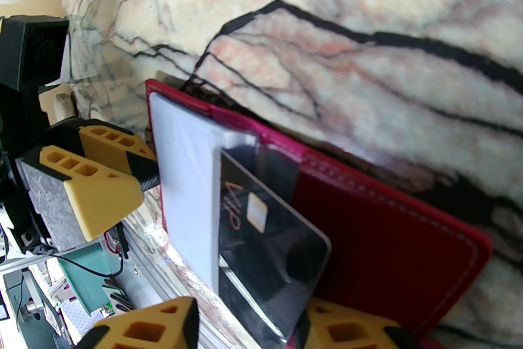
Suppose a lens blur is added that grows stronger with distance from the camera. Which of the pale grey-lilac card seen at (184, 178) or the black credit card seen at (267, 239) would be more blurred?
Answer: The pale grey-lilac card
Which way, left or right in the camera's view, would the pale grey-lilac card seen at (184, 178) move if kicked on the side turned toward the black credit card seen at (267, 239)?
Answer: Left
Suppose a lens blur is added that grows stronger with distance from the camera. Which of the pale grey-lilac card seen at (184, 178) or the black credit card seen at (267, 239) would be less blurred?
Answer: The black credit card
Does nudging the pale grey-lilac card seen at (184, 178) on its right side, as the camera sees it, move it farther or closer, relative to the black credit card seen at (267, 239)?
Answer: Farther
